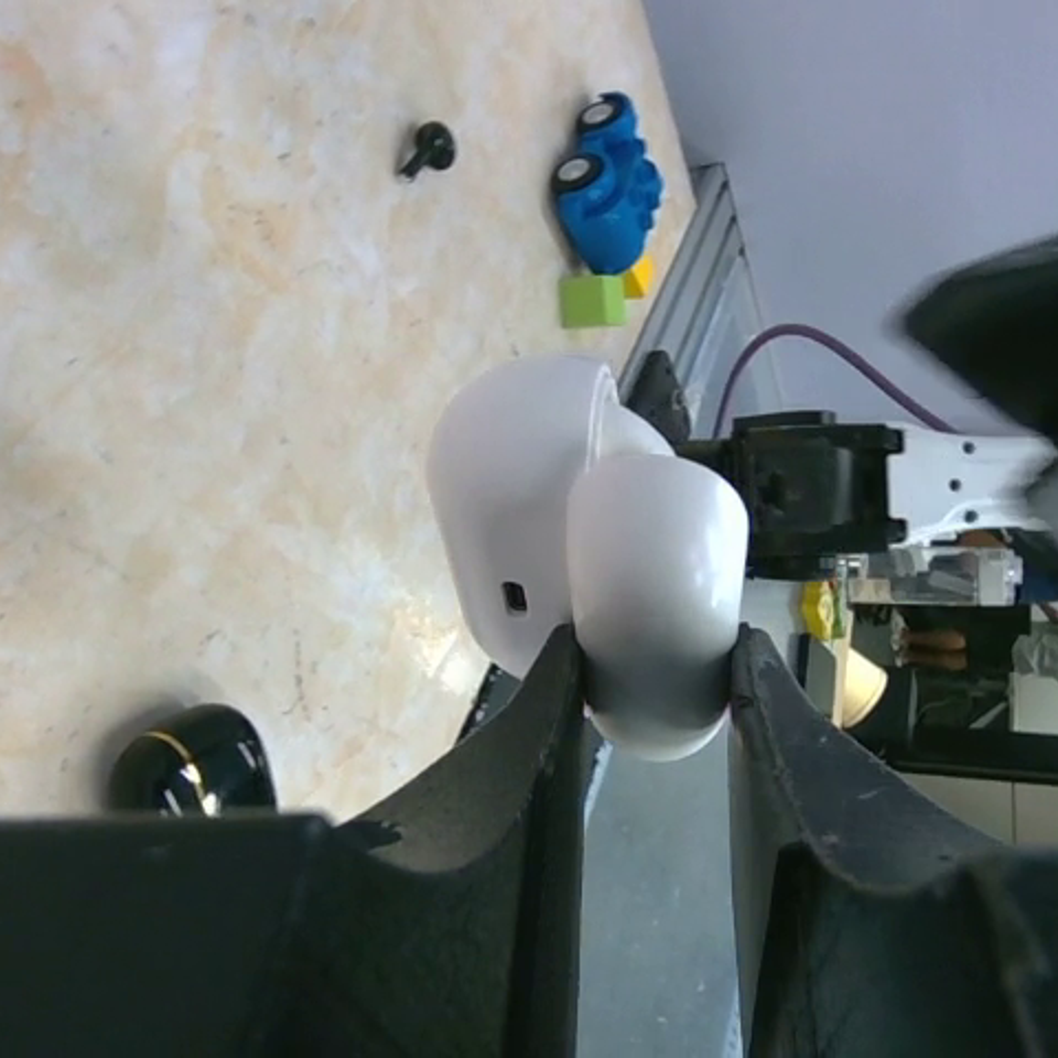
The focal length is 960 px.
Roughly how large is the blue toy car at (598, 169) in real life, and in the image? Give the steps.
Real size ~ 8.6 cm
Edge pixels: (578, 115), (634, 261)
Apparent size = sqrt((634 - 578)**2 + (261 - 115)**2) = 156 px
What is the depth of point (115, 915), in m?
0.03
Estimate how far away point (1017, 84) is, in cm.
63.3
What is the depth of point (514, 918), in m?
0.07
